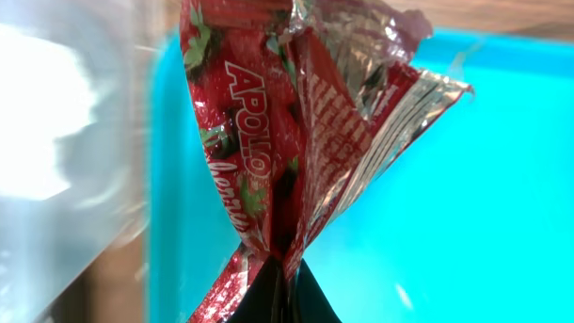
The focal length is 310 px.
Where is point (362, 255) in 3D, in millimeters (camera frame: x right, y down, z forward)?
(46, 57, 185)

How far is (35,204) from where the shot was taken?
187mm

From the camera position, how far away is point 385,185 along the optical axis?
174mm

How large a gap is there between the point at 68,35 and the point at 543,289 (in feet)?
1.024

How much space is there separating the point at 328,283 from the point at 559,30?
0.184 meters

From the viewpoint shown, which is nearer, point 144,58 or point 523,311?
point 144,58

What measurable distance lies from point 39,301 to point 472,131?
0.968 ft

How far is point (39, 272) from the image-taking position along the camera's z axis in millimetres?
200

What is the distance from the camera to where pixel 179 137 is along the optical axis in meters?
0.172

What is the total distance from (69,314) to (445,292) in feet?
0.820

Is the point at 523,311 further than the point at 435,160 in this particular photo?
Yes

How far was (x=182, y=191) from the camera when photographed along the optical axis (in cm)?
18.0

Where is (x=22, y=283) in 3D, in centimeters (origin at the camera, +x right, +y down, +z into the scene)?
(-17.8, 8.2, 20.3)

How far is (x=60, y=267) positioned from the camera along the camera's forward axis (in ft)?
0.650

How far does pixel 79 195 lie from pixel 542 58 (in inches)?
10.54

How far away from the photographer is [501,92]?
0.523 ft

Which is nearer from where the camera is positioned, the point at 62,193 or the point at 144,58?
the point at 144,58

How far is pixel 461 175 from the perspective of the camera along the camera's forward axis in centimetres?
17.1

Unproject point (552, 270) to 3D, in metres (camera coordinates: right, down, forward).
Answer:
(0.161, 0.066, 0.183)

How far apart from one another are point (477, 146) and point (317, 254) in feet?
0.360

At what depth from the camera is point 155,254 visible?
18.3 centimetres
